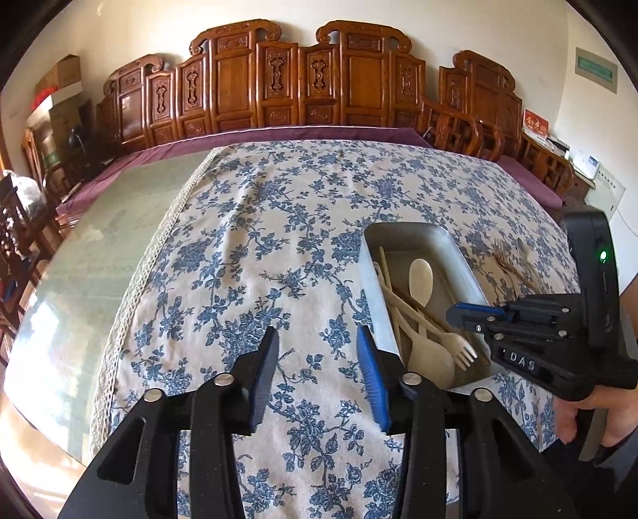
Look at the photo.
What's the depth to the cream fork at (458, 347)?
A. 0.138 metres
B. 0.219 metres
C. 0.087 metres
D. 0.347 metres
B
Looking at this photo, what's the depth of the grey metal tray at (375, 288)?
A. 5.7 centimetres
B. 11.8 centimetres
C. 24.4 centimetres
C
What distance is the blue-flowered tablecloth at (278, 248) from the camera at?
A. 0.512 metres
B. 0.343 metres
B
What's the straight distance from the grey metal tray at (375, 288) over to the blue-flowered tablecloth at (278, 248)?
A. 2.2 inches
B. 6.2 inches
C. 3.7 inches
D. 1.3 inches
B
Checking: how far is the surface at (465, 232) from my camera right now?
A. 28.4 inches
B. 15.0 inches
B
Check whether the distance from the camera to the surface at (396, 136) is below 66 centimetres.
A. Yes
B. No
B
